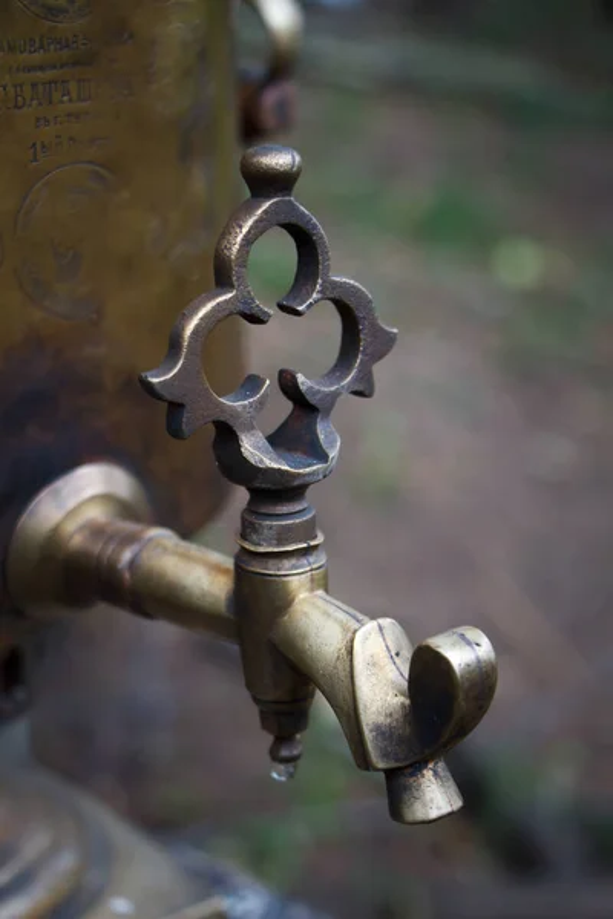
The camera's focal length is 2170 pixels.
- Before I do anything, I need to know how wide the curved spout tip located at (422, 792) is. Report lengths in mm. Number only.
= 13
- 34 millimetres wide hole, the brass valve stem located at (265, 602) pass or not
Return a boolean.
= true
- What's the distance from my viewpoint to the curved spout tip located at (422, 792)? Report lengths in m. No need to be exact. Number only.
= 0.40
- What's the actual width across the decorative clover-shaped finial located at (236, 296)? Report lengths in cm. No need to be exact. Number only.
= 4
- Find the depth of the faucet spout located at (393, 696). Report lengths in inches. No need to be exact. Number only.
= 16
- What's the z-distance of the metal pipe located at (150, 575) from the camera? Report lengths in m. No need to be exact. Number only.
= 0.44
